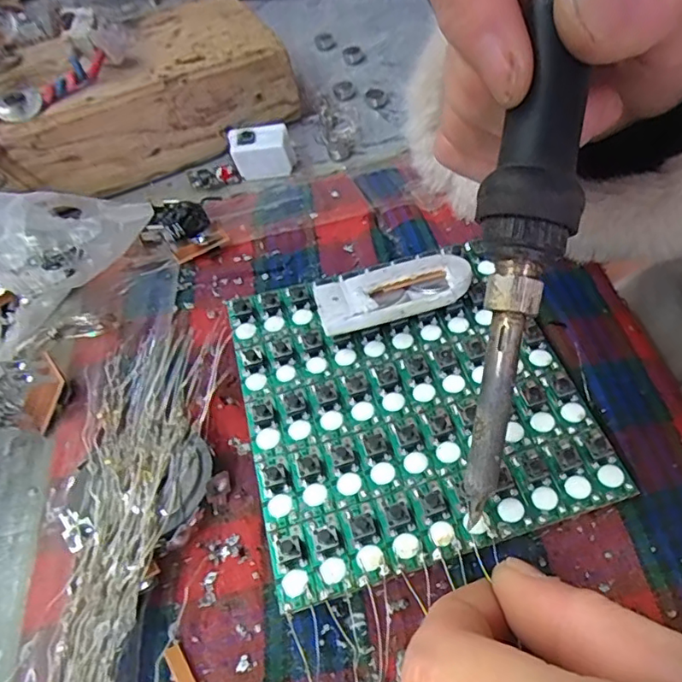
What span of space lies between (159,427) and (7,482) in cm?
5.8

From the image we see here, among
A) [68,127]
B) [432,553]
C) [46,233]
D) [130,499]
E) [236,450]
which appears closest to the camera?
[432,553]

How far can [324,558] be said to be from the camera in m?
0.14

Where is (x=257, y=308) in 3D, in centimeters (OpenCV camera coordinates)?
(-2.7, -0.9, 19.9)

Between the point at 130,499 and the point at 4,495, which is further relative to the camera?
the point at 4,495

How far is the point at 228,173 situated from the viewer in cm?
28.2

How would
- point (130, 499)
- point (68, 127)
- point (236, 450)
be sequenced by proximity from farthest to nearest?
point (68, 127) → point (236, 450) → point (130, 499)

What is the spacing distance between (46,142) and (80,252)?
76 millimetres

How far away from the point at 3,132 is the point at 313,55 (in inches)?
7.25

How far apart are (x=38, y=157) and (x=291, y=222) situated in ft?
0.36

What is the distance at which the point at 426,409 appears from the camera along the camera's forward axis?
16.0 centimetres

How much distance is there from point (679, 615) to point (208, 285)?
0.20m

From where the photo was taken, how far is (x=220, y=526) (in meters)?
0.16

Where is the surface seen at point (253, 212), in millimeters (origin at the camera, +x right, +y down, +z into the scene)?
(-36, -53, 261)

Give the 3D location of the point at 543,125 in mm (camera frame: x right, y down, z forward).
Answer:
(44, -46, 122)

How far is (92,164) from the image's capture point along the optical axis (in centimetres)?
28.0

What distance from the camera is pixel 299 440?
16.1 centimetres

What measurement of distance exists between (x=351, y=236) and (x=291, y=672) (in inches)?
6.55

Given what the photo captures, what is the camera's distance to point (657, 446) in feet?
0.49

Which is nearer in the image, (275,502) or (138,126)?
(275,502)

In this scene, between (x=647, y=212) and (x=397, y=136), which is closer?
(x=647, y=212)

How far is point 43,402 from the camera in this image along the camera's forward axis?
0.641 ft

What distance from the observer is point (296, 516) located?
14.5 cm
